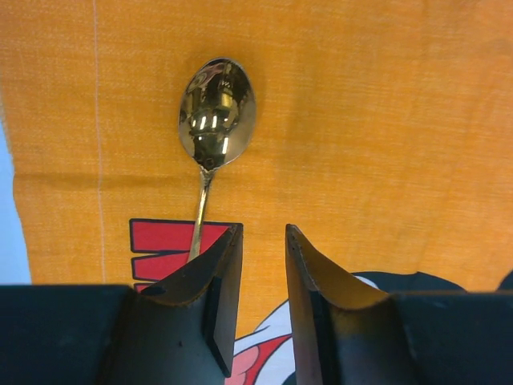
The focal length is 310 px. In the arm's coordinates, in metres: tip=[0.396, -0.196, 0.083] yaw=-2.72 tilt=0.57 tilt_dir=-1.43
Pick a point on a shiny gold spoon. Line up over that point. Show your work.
Shiny gold spoon: pixel (217, 112)
Spot straight below the gripper: (248, 194)
Offset right in the image ≈ -0.017 m
Offset up in the image ≈ 0.054 m
Image right, in the arm's axes = (cos(yaw), sin(yaw)) = (cos(-2.72), sin(-2.72)) = (-0.912, -0.409)
Image up, in the arm's axes = (-sin(yaw), cos(yaw)) = (0.409, -0.912)
Move = offset right × image right + offset up × image up = -0.017 × (-0.912, -0.409) + 0.054 × (0.409, -0.912) = (0.038, -0.042) m
New position = tip + move = (0.396, -0.196) + (0.038, -0.042) = (0.434, -0.238) m
Length of the move = √(0.038² + (-0.042)²) = 0.057 m
Lined up already (within 0.02 m)? 0.057 ≥ 0.02, so no
